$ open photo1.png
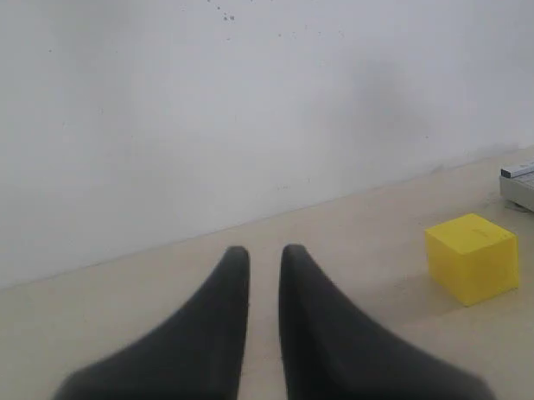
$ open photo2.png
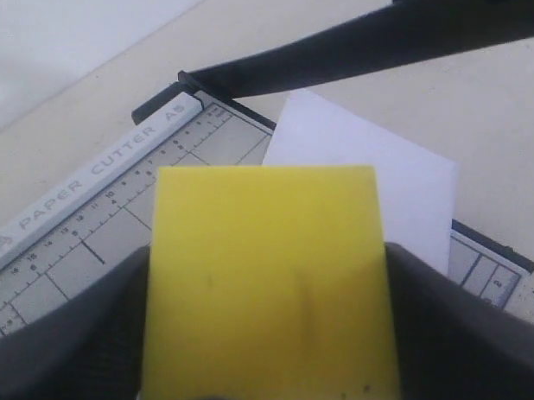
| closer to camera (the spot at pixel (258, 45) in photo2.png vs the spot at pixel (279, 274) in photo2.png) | The spot at pixel (279, 274) in photo2.png |
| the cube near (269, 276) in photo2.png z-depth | 11.0 centimetres |
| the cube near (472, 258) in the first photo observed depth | 40.7 centimetres |
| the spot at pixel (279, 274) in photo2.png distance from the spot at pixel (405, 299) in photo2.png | 3.1 centimetres |
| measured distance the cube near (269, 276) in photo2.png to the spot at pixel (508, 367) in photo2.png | 5.7 centimetres |
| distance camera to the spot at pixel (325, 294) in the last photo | 11.0 centimetres |
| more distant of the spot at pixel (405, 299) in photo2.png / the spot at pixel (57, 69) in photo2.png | The spot at pixel (57, 69) in photo2.png |
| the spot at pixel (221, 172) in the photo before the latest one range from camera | 66.3 centimetres |
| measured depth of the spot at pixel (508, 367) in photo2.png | 6.5 centimetres |
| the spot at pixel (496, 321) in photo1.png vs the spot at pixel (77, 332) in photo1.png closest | The spot at pixel (496, 321) in photo1.png |
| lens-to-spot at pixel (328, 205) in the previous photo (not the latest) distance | 69.8 centimetres |
